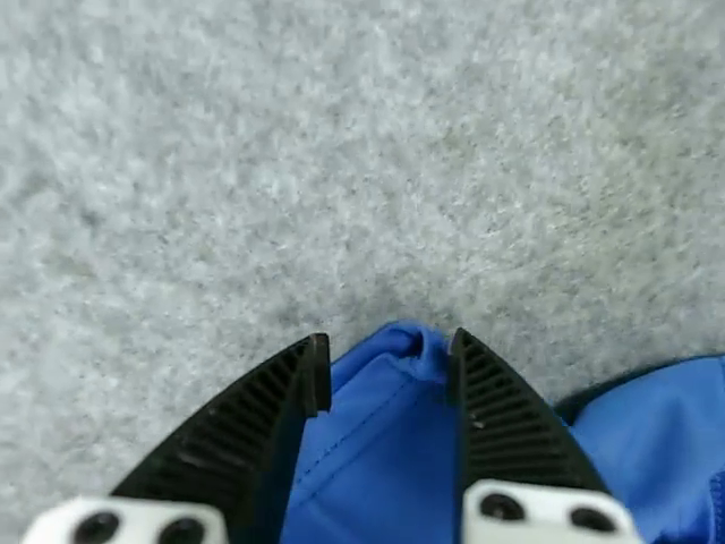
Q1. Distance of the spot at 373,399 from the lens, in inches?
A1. 5.3 inches

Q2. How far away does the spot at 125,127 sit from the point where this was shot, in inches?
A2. 4.5 inches

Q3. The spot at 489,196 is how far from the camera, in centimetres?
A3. 12.5 centimetres

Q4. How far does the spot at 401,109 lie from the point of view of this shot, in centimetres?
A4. 11.6 centimetres

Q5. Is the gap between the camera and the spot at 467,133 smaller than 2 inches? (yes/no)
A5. no

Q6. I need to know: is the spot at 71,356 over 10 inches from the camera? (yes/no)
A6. no

